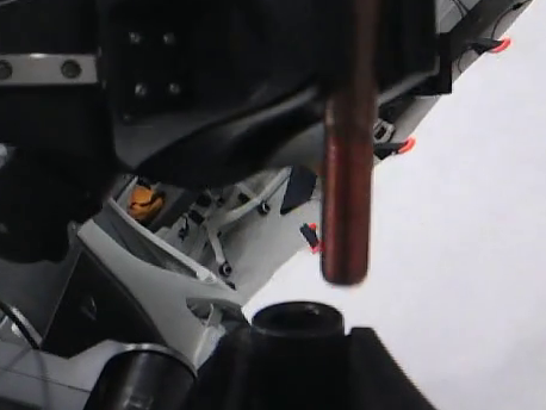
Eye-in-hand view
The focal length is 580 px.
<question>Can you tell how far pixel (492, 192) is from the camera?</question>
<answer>48.7 centimetres</answer>
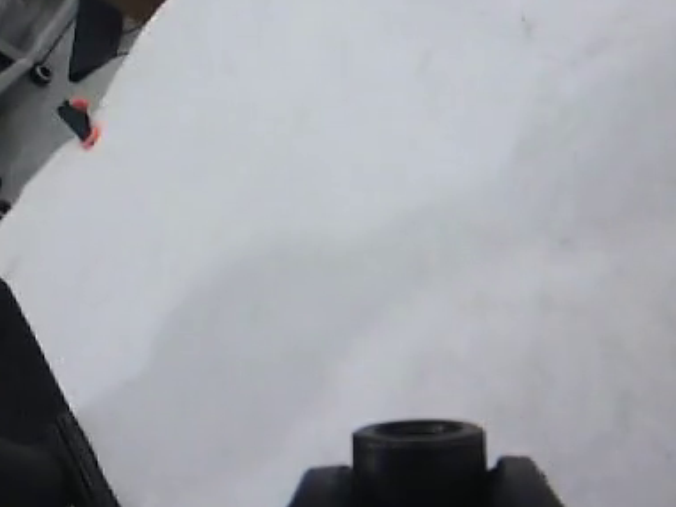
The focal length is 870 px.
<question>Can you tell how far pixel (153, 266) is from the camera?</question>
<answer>51.5 centimetres</answer>
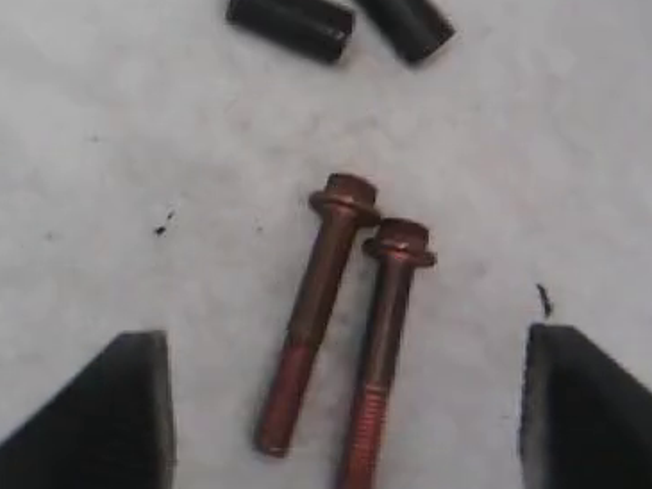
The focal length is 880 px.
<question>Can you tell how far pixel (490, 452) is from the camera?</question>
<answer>22.3 centimetres</answer>
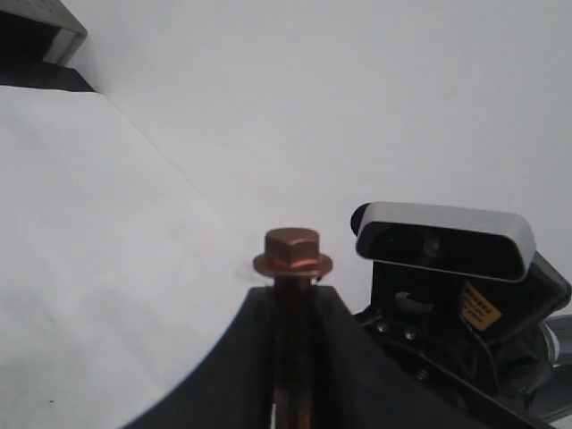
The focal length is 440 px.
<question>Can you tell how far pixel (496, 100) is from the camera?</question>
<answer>57.7 centimetres</answer>
